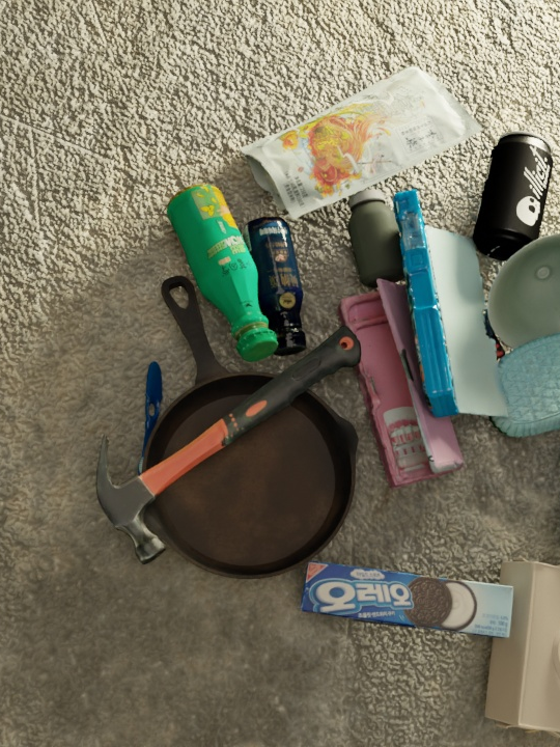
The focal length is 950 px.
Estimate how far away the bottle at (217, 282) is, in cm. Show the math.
Edge pixels: (188, 186), (262, 359)
Physical span across the line of sight ≈ 21.0 cm
Span in the image = √((262 - 188)² + (359 - 186)²) = 188 px
Distance = focal length × physical span / span in the image = 950 × 21.0 / 188 = 106.1 cm
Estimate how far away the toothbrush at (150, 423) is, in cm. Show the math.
Edge pixels: (153, 361), (142, 472)
Physical span across the line of sight ≈ 12.3 cm
Span in the image = √((153 - 142)² + (472 - 361)²) = 112 px
Distance = focal length × physical span / span in the image = 950 × 12.3 / 112 = 104.3 cm
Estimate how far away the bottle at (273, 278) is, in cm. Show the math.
Edge pixels: (267, 217), (291, 354)
Physical span across the line of sight ≈ 16.2 cm
Span in the image = √((291 - 267)² + (354 - 217)²) = 139 px
Distance = focal length × physical span / span in the image = 950 × 16.2 / 139 = 110.7 cm
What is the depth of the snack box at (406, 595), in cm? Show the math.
Edge pixels: (303, 587), (511, 614)
Physical span across the line of sight ≈ 22.8 cm
Span in the image = √((511 - 303)² + (614 - 587)²) = 210 px
Distance = focal length × physical span / span in the image = 950 × 22.8 / 210 = 103.1 cm
